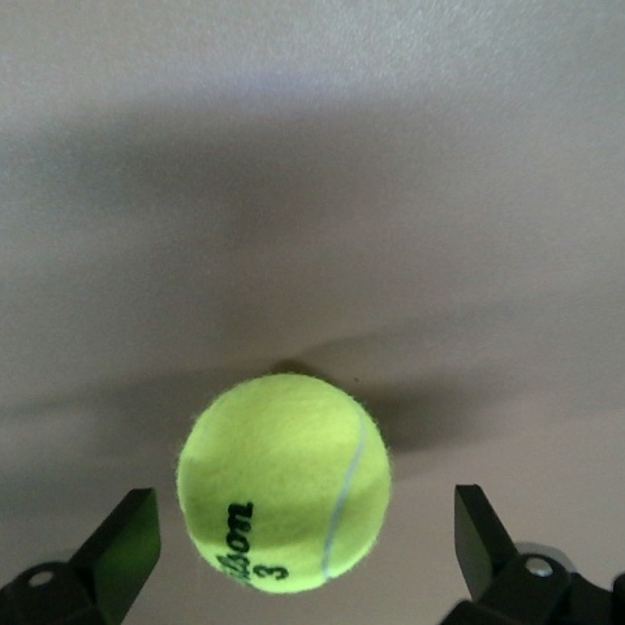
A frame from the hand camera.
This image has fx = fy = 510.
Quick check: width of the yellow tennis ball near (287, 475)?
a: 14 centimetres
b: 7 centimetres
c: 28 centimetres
b
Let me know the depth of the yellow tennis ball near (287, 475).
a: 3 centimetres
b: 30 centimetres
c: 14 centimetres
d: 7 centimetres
c
